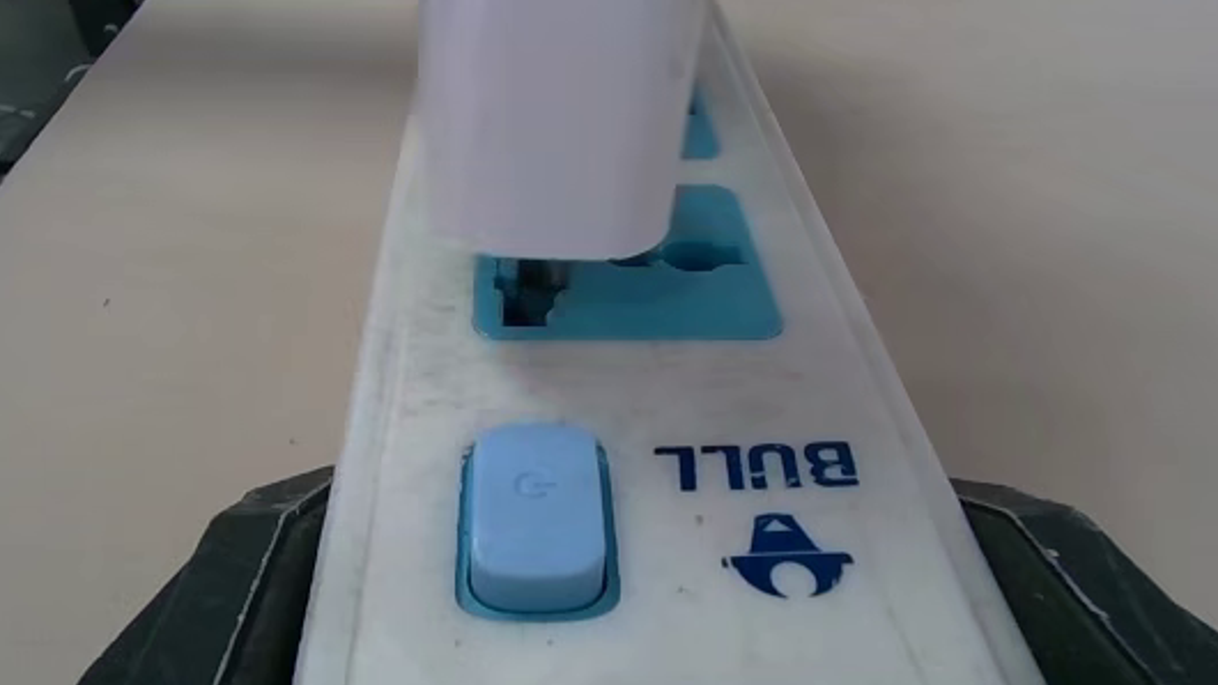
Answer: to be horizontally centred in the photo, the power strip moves left.
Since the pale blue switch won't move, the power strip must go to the left in the image to meet it.
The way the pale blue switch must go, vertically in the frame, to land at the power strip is down.
